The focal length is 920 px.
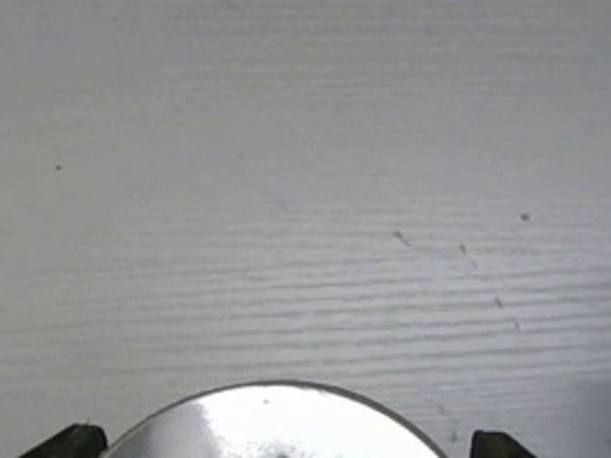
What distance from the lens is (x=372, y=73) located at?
282 millimetres

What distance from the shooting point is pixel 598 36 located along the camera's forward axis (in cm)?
28.3

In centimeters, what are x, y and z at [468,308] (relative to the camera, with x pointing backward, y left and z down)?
(-26.1, -4.7, 2.3)

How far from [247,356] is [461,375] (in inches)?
2.40

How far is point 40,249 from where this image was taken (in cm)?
27.1

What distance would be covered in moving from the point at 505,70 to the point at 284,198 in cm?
7.7

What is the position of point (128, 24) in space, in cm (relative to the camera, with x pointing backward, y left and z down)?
(-29.0, 5.4, -6.2)

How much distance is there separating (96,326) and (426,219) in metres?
0.10

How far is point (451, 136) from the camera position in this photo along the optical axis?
0.28 m

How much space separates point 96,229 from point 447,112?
109mm

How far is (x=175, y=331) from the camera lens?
262 mm

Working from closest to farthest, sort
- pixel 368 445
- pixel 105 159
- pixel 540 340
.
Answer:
pixel 368 445
pixel 540 340
pixel 105 159

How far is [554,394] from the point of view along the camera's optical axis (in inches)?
9.95

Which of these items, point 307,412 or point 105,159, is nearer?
point 307,412

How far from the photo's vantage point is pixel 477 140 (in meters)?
0.28

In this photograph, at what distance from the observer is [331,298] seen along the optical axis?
26.3 cm
